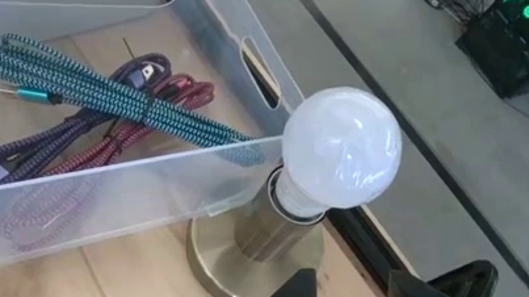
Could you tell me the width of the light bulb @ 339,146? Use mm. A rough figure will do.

Looks like 57 mm.

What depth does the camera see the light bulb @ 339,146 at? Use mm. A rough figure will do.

Estimated at 193 mm.

